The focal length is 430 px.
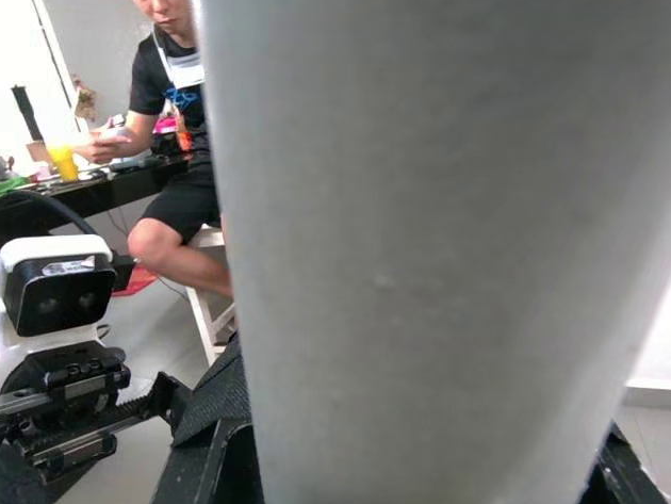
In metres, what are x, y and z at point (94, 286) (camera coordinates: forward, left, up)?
(0.229, 0.129, -0.018)

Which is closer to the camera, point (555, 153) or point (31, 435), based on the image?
point (555, 153)

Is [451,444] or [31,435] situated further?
[31,435]

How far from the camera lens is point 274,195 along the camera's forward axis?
50mm

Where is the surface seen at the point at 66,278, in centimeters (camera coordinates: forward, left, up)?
(21.4, 13.5, -1.3)

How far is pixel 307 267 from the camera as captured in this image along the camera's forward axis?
50 millimetres

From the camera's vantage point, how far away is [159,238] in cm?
106.1

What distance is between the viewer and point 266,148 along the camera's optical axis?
0.160 feet

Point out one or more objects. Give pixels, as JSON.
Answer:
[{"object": "black shirt", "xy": [177, 102]}]

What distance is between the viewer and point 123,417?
0.792ft

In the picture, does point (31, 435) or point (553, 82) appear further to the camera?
point (31, 435)

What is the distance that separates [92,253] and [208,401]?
0.651 feet

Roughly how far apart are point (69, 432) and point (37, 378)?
0.102ft

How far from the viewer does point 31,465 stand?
20.1 cm

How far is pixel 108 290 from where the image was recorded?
0.781 ft

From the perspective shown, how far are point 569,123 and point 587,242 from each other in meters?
0.013

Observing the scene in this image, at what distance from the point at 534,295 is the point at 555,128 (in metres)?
0.018

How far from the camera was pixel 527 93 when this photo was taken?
0.139 feet
